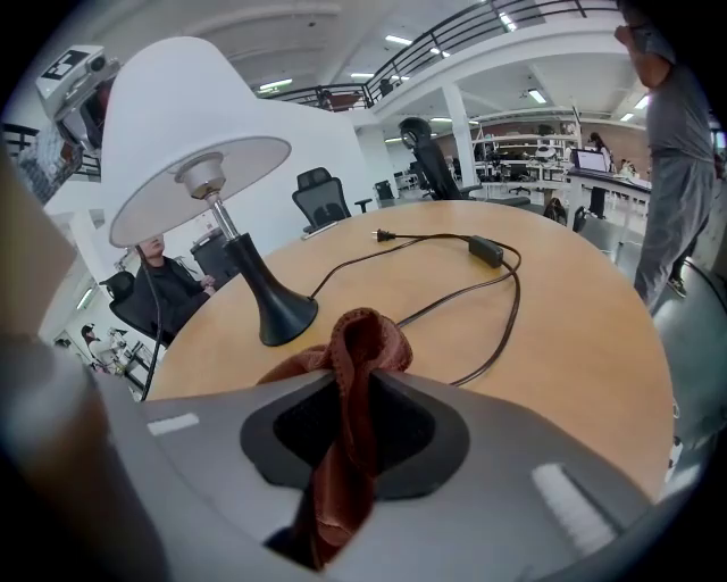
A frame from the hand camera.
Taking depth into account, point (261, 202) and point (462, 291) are 2.61 meters apart.
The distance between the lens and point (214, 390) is 0.16 meters.
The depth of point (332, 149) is 2.26 meters.
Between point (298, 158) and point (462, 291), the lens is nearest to point (462, 291).
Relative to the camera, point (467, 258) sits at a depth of 0.22 meters.
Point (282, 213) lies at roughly 2.21 meters from the camera.
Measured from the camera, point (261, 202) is 2.01 meters away.
